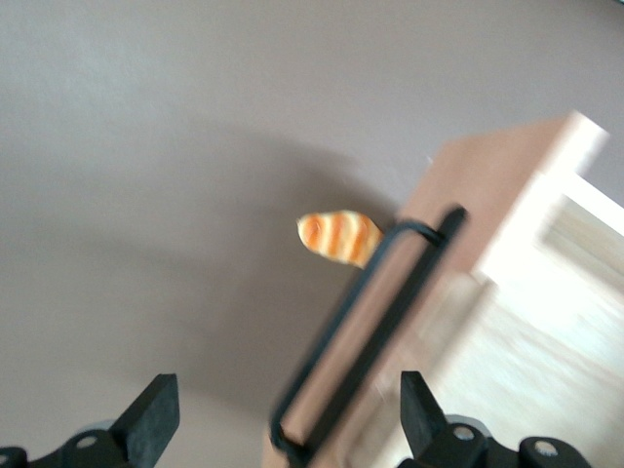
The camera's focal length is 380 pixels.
Calculate the distance from the point at column 495, row 271 to the point at column 147, row 24. Use millimeters. A rough figure will do. Say it as you would aloud.
=> four hundred forty-seven millimetres
How distant is the point at column 477, row 397 from the point at column 482, row 50, in millimeters? A rough figure will do. Say it as you would aloud.
=> four hundred eleven millimetres
Which lies at a shorter distance from the camera: the point at column 531, row 290 or the point at column 503, row 103?
=> the point at column 531, row 290
Which lies at a shorter distance from the camera: the point at column 495, row 271 or the point at column 147, row 24?
=> the point at column 495, row 271
Not the pixel distance, the real one: how far is the point at column 503, row 103 from the point at column 531, row 290, in millimeters? A rough figure will do. Say it as you would aloud.
=> three hundred millimetres
I want the one farther from the camera, the point at column 482, row 50 or the point at column 442, row 428.
=> the point at column 482, row 50
What distance is the point at column 477, row 397 from the camera at, in millimeters? A rough figure will do. Say it as you would aloud.
=> three hundred four millimetres
